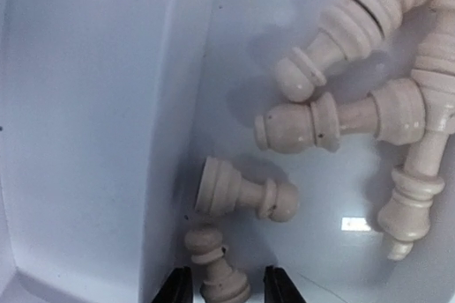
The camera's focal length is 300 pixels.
Query: Camera-to-white two-compartment tray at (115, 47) range? (in centimetres) A rough figure will do.
Result: 8
Query: For alignment with the white two-compartment tray, what lateral step should the arm take? (in centimetres) A rough figure will do.
Result: left by 3
Query: According to the camera on the gripper, do we move up or down to point at the white two-compartment tray?
Result: up
